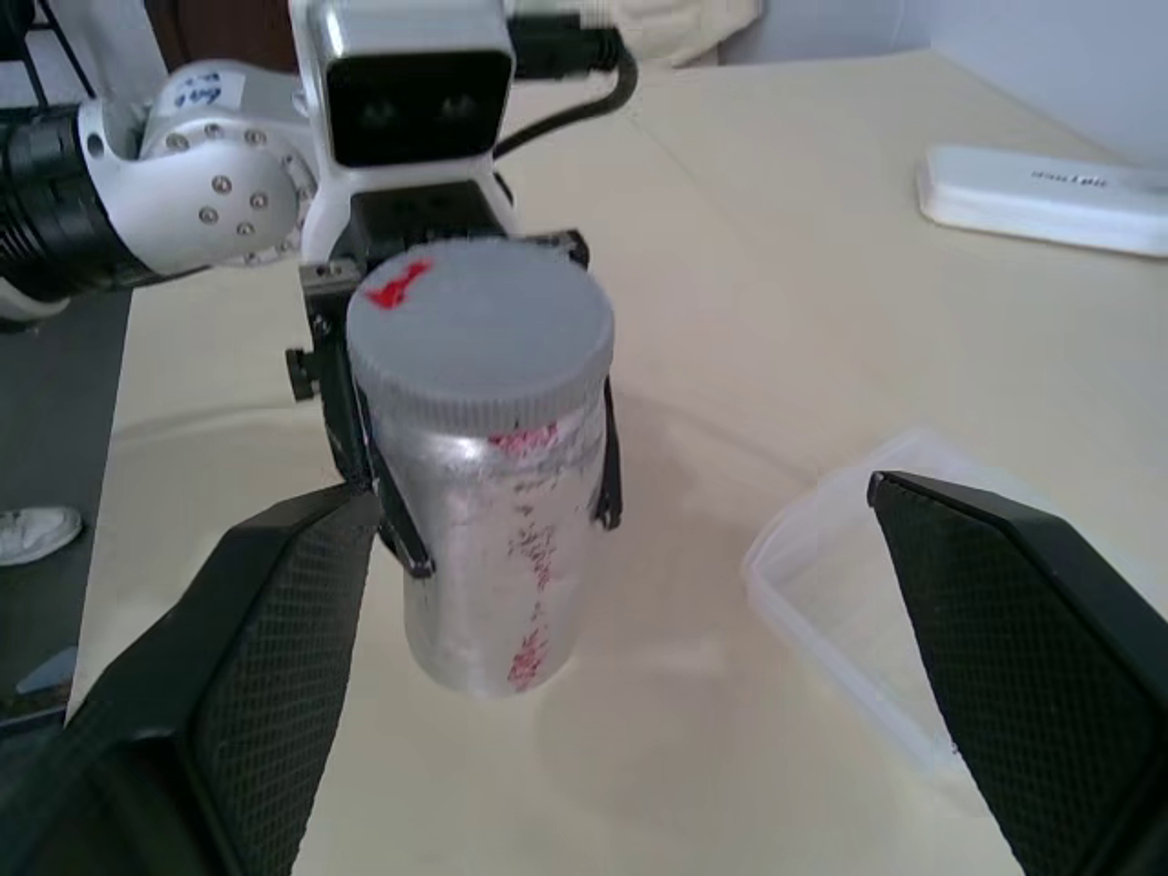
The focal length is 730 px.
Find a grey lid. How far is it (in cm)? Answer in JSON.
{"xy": [477, 336], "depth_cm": 12.8}
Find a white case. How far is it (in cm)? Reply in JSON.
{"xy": [979, 190], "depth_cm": 53.4}
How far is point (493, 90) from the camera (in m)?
0.167
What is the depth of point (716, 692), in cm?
27.8
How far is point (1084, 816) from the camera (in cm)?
6.2
